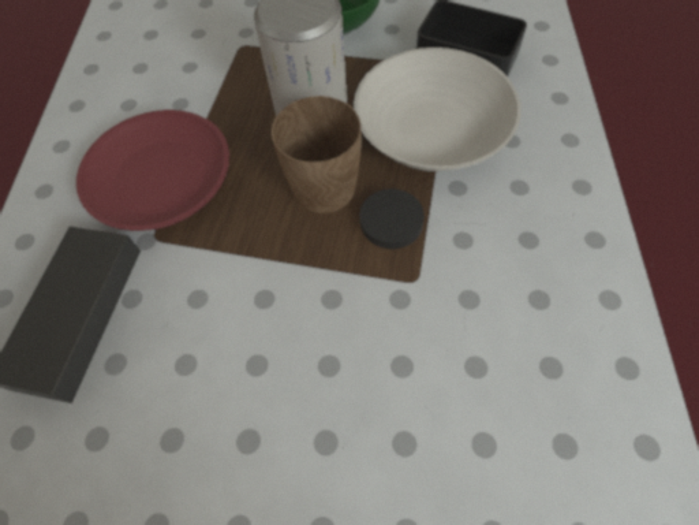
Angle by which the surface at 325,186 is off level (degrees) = 85
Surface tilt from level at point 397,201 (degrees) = 0
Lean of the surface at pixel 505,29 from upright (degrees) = 0
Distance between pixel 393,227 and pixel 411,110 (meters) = 0.139
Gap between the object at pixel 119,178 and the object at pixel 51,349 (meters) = 0.008
